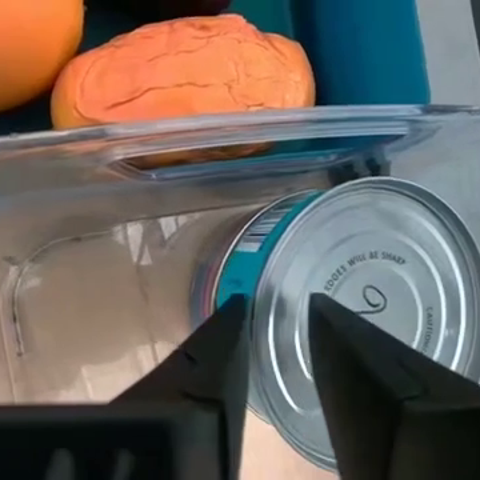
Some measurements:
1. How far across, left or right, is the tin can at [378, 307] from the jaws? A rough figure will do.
3 cm right
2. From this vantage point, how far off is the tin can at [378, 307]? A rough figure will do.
12 cm
